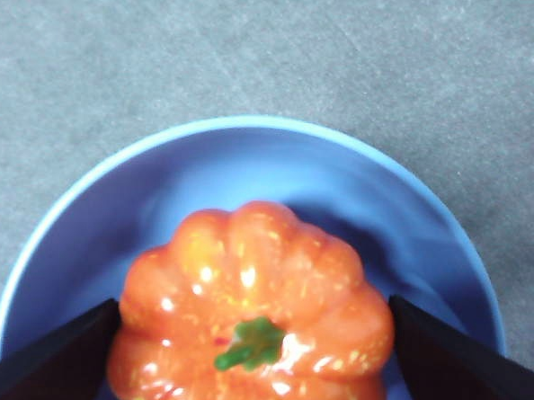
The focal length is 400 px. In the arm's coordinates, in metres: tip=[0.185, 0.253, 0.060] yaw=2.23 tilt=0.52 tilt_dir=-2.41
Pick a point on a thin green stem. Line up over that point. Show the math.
Thin green stem: at (249, 343)
Going straight down, the gripper lands at: (256, 311)
Offset right in the picture ≈ -0.001 m
Offset up in the picture ≈ -0.004 m
Picture right, in the arm's axes = (cos(yaw), sin(yaw)) = (cos(2.23), sin(2.23)) = (-0.612, 0.790)
Picture up, in the arm's axes = (-sin(yaw), cos(yaw)) = (-0.790, -0.612)
Move = offset right * picture right + offset up * picture up = -0.001 * (-0.612, 0.790) + (-0.004) * (-0.790, -0.612) = (0.004, 0.002) m
Target = tip + move = (0.185, 0.253) + (0.004, 0.002) = (0.189, 0.255) m
Distance to move = sqrt(0.004^2 + 0.002^2) = 0.004 m
Lined up already (within 0.02 m)? 0.004 < 0.02, so yes
